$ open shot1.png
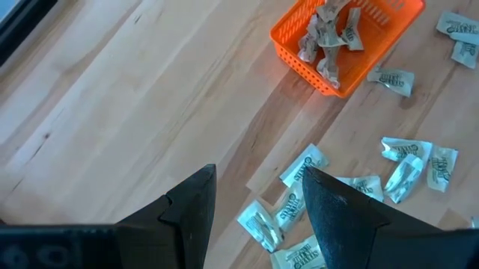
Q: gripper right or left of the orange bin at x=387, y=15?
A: left
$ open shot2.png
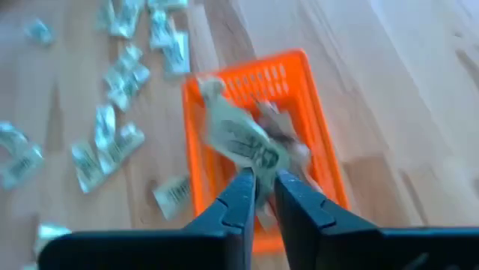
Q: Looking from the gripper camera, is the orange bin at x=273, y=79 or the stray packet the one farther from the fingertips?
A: stray packet
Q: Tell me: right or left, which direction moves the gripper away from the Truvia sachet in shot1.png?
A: left
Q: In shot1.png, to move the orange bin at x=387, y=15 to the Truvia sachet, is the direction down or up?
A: down
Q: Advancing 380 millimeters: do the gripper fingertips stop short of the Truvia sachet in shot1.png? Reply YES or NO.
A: NO
